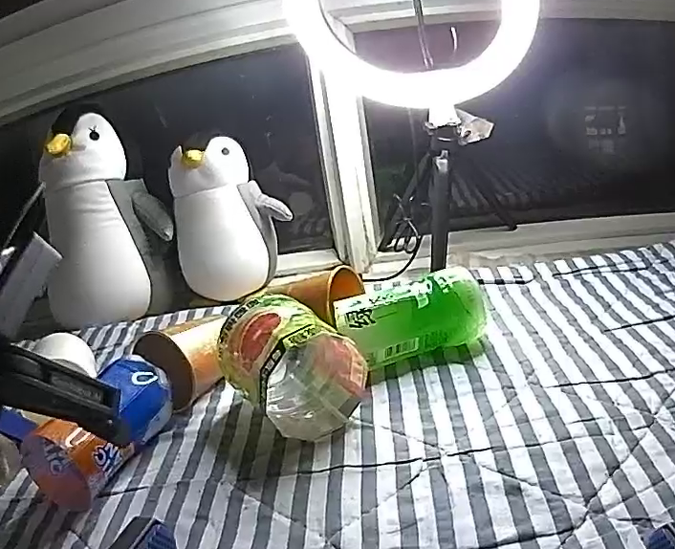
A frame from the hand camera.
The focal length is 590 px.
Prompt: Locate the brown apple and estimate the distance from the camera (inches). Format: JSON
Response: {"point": null, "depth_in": null}

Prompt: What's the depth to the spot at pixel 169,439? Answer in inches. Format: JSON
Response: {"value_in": 17}

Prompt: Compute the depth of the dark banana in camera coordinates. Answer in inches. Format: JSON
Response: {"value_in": null}

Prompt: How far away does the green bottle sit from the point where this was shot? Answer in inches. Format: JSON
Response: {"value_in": 19}

